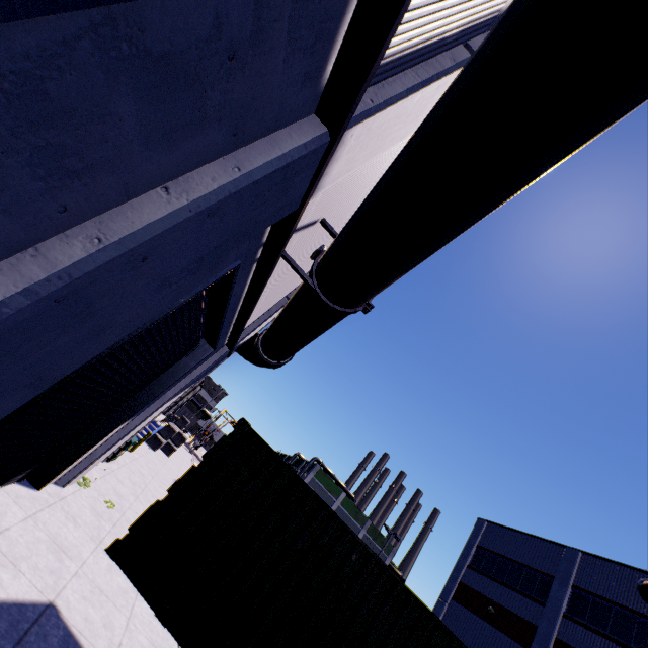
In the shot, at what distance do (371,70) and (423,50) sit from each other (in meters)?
1.52

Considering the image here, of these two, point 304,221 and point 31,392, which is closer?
point 31,392

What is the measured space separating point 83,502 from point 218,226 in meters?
8.84

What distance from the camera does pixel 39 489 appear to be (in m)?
6.49

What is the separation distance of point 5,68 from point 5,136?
0.76ft

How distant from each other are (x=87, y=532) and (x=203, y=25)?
9068 millimetres

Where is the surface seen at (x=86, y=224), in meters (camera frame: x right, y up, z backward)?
(-1.24, 0.52, -1.69)

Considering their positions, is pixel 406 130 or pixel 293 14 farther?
pixel 406 130

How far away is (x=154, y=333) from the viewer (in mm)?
4945

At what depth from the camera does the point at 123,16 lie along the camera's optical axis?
108cm

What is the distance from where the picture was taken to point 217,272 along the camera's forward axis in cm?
384

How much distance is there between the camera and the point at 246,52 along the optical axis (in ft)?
5.12

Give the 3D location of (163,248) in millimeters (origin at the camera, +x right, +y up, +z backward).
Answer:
(-1007, 473, -2033)

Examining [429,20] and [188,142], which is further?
[429,20]

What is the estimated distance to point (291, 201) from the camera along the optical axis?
9.99 ft

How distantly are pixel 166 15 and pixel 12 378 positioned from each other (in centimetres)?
212

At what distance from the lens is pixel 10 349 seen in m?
1.73

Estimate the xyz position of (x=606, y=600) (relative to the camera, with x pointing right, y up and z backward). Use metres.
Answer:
(16.88, -16.52, -19.33)

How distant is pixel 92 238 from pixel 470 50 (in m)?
4.39

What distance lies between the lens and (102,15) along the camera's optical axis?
1.03 meters

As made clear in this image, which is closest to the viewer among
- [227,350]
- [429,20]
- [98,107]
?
[98,107]

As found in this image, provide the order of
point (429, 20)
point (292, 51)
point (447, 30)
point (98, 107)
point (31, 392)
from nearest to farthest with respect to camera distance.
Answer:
point (98, 107) < point (292, 51) < point (429, 20) < point (31, 392) < point (447, 30)

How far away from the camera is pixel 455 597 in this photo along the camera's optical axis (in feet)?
85.3
